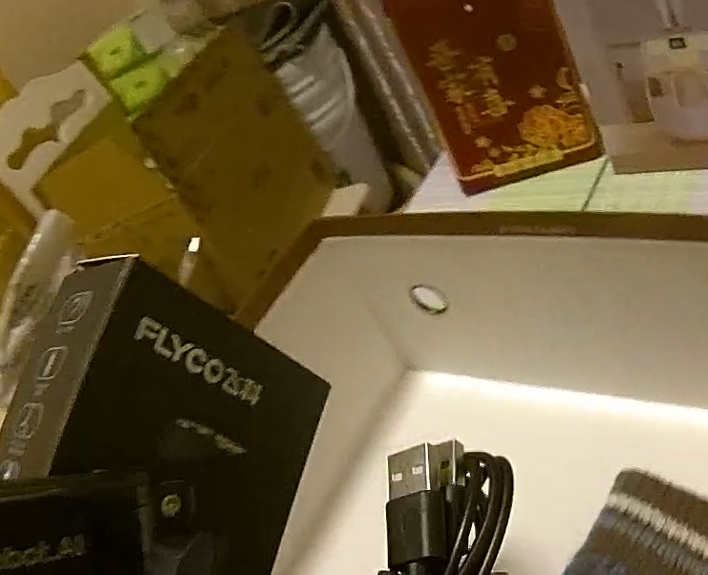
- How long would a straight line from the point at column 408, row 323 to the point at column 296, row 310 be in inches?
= 2.6
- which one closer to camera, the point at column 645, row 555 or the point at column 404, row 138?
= point at column 645, row 555
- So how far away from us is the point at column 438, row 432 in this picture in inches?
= 14.7
